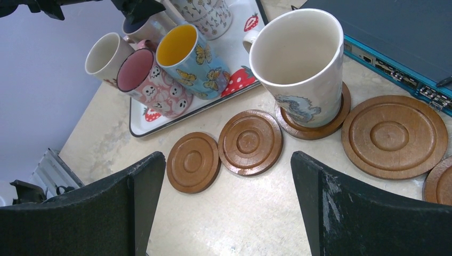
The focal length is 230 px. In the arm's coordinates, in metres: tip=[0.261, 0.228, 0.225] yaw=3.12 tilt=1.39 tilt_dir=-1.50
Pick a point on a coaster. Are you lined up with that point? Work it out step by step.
Coaster: pixel (250, 141)
Spot straight below the gripper: (300, 204)
Gap right in the image ~ -0.063 m
Gap up in the image ~ 0.104 m
Image right, in the arm's axes = (cos(yaw), sin(yaw)) = (cos(3.12), sin(3.12)) = (-1.000, 0.022)
Image up, in the arm's axes = (-sin(yaw), cos(yaw)) = (-0.022, -1.000)
Move = gap right * image right + gap up * image up = -0.063 * (-1.000, 0.022) + 0.104 * (-0.022, -1.000) = (0.061, -0.105) m
Goal = tip + move = (0.261, 0.228) + (0.061, -0.105) = (0.322, 0.123) m
Length of the move = sqrt(0.061**2 + (-0.105)**2) = 0.121 m
Lined up (within 0.02 m)? 0.121 >= 0.02, so no
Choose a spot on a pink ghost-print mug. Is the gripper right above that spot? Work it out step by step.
Pink ghost-print mug: pixel (146, 84)
Spot straight below the gripper: (300, 204)
Gap right in the image ~ -0.191 m
Gap up in the image ~ 0.186 m
Image right, in the arm's axes = (cos(yaw), sin(yaw)) = (cos(3.12), sin(3.12)) = (-1.000, 0.022)
Image up, in the arm's axes = (-sin(yaw), cos(yaw)) = (-0.022, -1.000)
Move = gap right * image right + gap up * image up = -0.191 * (-1.000, 0.022) + 0.186 * (-0.022, -1.000) = (0.187, -0.190) m
Goal = tip + move = (0.261, 0.228) + (0.187, -0.190) = (0.448, 0.038) m
Length of the move = sqrt(0.187**2 + (-0.190)**2) = 0.267 m
Lined up (within 0.02 m)? 0.267 >= 0.02, so no
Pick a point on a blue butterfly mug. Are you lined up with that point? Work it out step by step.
Blue butterfly mug: pixel (188, 60)
Spot straight below the gripper: (300, 204)
Gap right in the image ~ -0.108 m
Gap up in the image ~ 0.200 m
Image right, in the arm's axes = (cos(yaw), sin(yaw)) = (cos(3.12), sin(3.12)) = (-1.000, 0.022)
Image up, in the arm's axes = (-sin(yaw), cos(yaw)) = (-0.022, -1.000)
Move = gap right * image right + gap up * image up = -0.108 * (-1.000, 0.022) + 0.200 * (-0.022, -1.000) = (0.104, -0.202) m
Goal = tip + move = (0.261, 0.228) + (0.104, -0.202) = (0.365, 0.026) m
Length of the move = sqrt(0.104**2 + (-0.202)**2) = 0.227 m
Lined up (within 0.02 m)? 0.227 >= 0.02, so no
